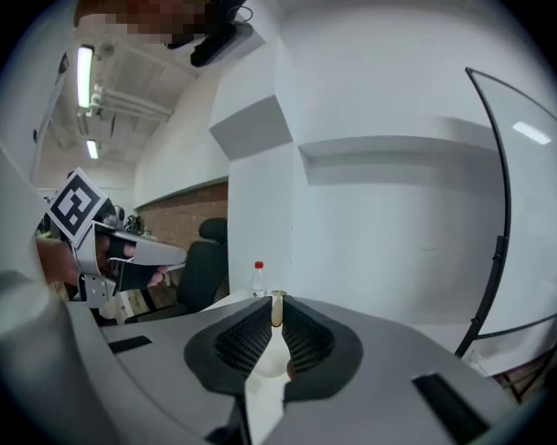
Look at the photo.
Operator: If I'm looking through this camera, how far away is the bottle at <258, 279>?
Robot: Roughly 46.6 cm
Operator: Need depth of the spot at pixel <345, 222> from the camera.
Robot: Roughly 58.9 cm
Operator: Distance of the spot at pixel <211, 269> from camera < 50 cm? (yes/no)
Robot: No
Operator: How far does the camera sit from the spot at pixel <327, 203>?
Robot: Roughly 62.6 cm
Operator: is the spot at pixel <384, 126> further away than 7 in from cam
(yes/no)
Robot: Yes
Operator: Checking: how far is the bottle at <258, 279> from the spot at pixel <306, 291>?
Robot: Roughly 35.4 cm
